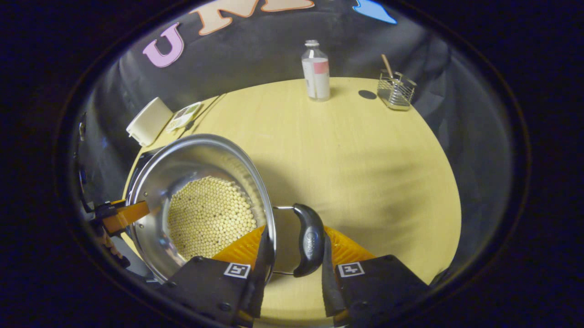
1. What's the distance to the point at column 275, row 103 from the camera position?
Approximately 324 mm
2. distance the pot @ column 196, row 150 and the point at column 275, row 155
Approximately 125 mm
3. Compute the depth of the pot @ column 196, row 150 in camera coordinates.
Approximately 167 mm
4. For this image, is the bottle @ column 316, row 70 less than 120 mm away from the camera?
No
5. The point at column 201, row 176 to the bottle @ column 316, row 70, how far?
Approximately 315 mm
6. I wonder if the point at column 349, row 149 is further away from the camera than the point at column 281, row 125.
No
7. Which is closer to the camera if you compare the point at column 275, row 155 and the point at column 357, row 205?
The point at column 357, row 205
8. what depth is the point at column 201, row 176 at
Approximately 196 mm
